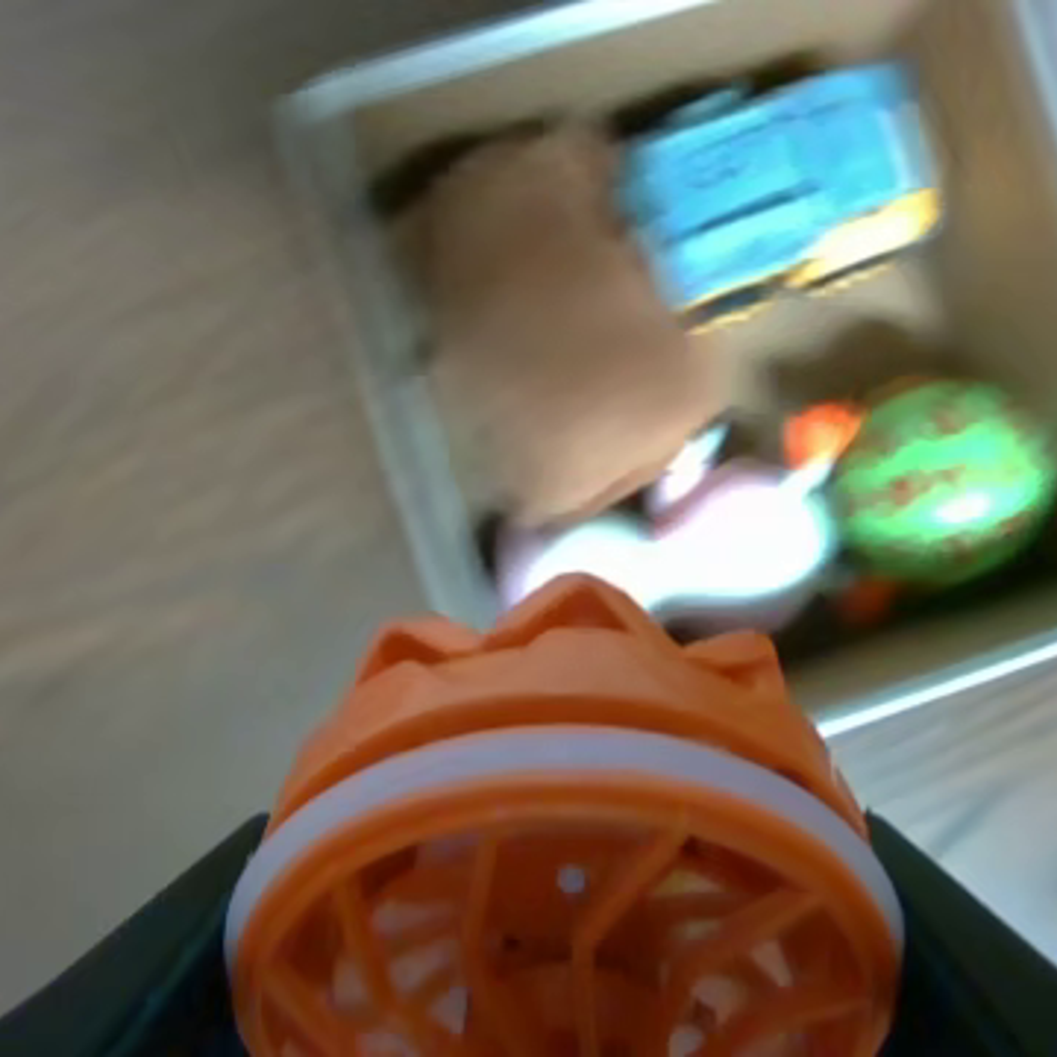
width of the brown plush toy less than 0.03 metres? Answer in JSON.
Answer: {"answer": false}
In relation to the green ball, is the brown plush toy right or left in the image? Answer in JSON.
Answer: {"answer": "left"}
